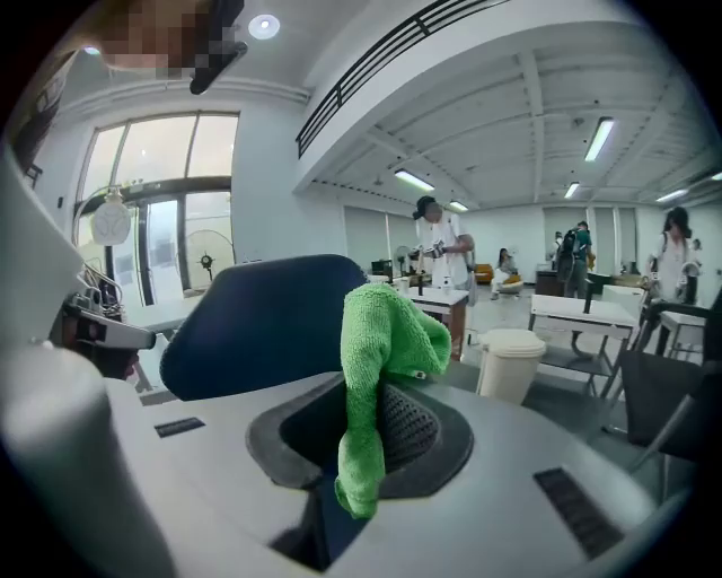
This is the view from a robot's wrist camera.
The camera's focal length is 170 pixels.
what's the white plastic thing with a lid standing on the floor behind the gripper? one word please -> bin
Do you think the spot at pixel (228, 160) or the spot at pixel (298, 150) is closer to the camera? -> the spot at pixel (228, 160)
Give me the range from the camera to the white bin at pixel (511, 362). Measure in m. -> ~0.6 meters
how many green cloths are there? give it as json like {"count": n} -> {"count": 1}
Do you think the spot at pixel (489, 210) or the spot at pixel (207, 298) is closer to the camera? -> the spot at pixel (207, 298)
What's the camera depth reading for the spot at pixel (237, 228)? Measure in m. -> ~2.5 meters
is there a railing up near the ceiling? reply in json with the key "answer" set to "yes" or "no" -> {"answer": "yes"}
